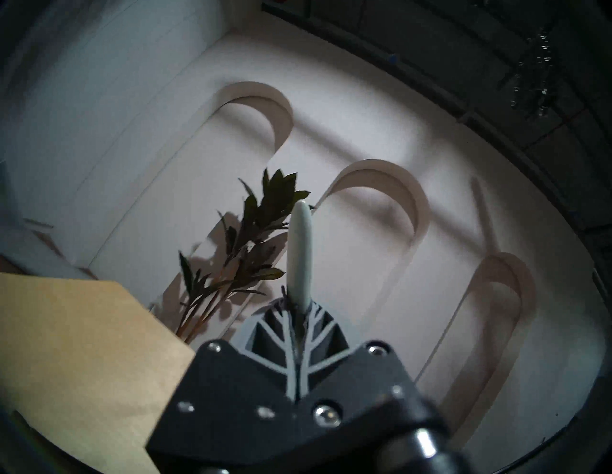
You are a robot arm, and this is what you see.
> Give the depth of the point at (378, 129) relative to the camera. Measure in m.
1.860
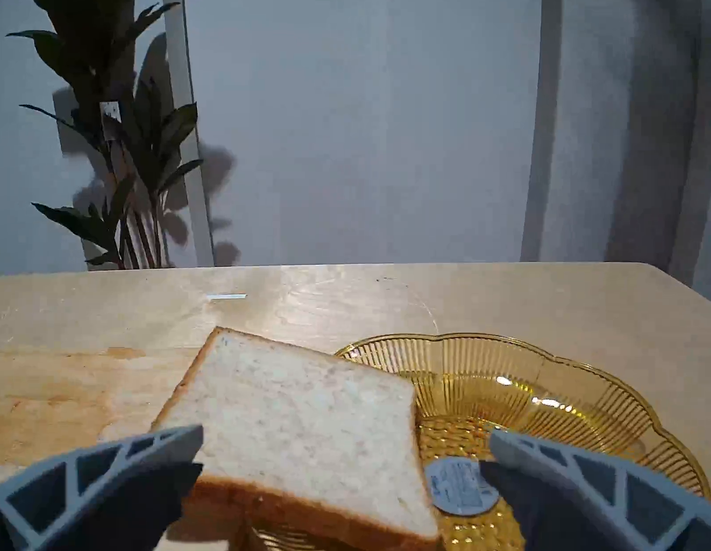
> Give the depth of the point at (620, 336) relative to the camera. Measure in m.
0.360
